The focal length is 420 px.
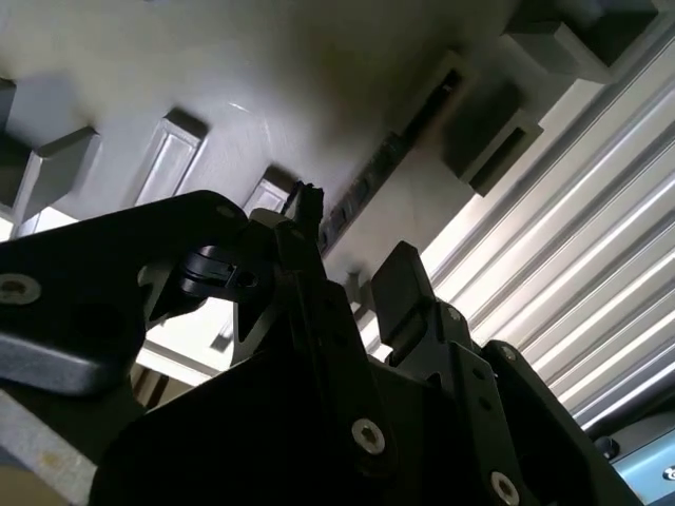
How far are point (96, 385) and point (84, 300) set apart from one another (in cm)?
1.4

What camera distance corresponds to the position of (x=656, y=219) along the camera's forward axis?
219 millimetres

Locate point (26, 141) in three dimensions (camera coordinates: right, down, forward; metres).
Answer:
(-0.135, -0.048, 0.180)

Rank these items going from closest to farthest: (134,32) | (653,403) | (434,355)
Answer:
(434,355), (134,32), (653,403)

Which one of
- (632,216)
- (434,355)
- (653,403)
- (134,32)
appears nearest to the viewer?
(434,355)

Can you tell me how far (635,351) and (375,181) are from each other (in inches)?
8.60

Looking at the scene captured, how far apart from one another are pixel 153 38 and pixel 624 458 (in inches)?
13.82

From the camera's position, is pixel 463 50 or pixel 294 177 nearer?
pixel 463 50

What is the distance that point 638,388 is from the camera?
0.931ft

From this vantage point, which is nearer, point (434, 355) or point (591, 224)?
point (434, 355)

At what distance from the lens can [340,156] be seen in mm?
188

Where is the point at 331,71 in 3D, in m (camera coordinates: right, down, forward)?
(-0.002, -0.074, 0.171)

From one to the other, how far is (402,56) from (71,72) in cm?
13.4

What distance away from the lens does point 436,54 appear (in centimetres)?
16.9

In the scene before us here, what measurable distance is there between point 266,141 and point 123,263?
0.388ft

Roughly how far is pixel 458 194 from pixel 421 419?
0.14m

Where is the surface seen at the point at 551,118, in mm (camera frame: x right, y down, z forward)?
(99, -62, 190)

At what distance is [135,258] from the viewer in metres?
0.08

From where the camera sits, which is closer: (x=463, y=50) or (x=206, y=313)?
(x=463, y=50)

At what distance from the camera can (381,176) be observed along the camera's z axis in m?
0.17

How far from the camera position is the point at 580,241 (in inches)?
8.83

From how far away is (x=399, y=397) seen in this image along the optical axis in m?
0.08

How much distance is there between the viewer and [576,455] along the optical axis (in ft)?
0.27
